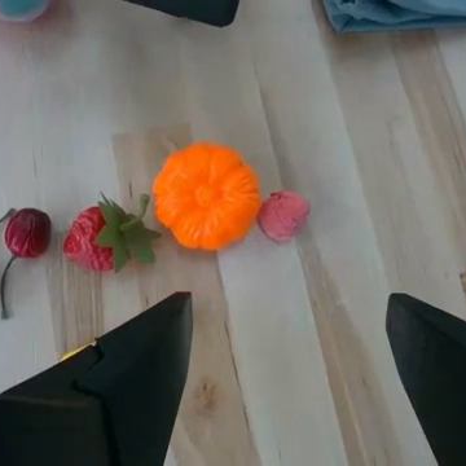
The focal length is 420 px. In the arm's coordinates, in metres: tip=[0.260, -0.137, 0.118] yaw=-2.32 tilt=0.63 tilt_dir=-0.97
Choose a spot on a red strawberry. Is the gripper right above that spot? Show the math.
Red strawberry: pixel (92, 256)
Spot straight below the gripper: (239, 329)
Error right in the picture ≈ -0.072 m
Error up in the picture ≈ 0.032 m
Picture right, in the arm's axes = (cos(yaw), sin(yaw)) = (cos(-2.32), sin(-2.32)) = (-0.681, -0.732)
Picture up, in the arm's axes = (-sin(yaw), cos(yaw)) = (0.732, -0.681)
Move = error right × picture right + error up × picture up = -0.072 × (-0.681, -0.732) + 0.032 × (0.732, -0.681) = (0.072, 0.031) m
New position = tip + move = (0.260, -0.137) + (0.072, 0.031) = (0.332, -0.106) m
Distance to move = √(0.072² + 0.031²) = 0.078 m
Lined up (within 0.02 m)? 0.078 ≥ 0.02, so no
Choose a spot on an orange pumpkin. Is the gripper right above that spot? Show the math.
Orange pumpkin: pixel (207, 198)
Spot straight below the gripper: (239, 329)
Error right in the picture ≈ -0.020 m
Error up in the picture ≈ 0.057 m
Picture right, in the arm's axes = (cos(yaw), sin(yaw)) = (cos(-2.32), sin(-2.32)) = (-0.681, -0.732)
Picture up, in the arm's axes = (-sin(yaw), cos(yaw)) = (0.732, -0.681)
Move = error right × picture right + error up × picture up = -0.020 × (-0.681, -0.732) + 0.057 × (0.732, -0.681) = (0.055, -0.024) m
New position = tip + move = (0.260, -0.137) + (0.055, -0.024) = (0.315, -0.161) m
Distance to move = √(0.055² + (-0.024)²) = 0.060 m
Lined up (within 0.02 m)? 0.060 ≥ 0.02, so no
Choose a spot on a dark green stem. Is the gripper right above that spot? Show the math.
Dark green stem: pixel (12, 211)
Spot straight below the gripper: (239, 329)
Error right in the picture ≈ -0.118 m
Error up in the picture ≈ 0.058 m
Picture right, in the arm's axes = (cos(yaw), sin(yaw)) = (cos(-2.32), sin(-2.32)) = (-0.681, -0.732)
Picture up, in the arm's axes = (-sin(yaw), cos(yaw)) = (0.732, -0.681)
Move = error right × picture right + error up × picture up = -0.118 × (-0.681, -0.732) + 0.058 × (0.732, -0.681) = (0.123, 0.047) m
New position = tip + move = (0.260, -0.137) + (0.123, 0.047) = (0.383, -0.090) m
Distance to move = √(0.123² + 0.047²) = 0.132 m
Lined up (within 0.02 m)? 0.132 ≥ 0.02, so no
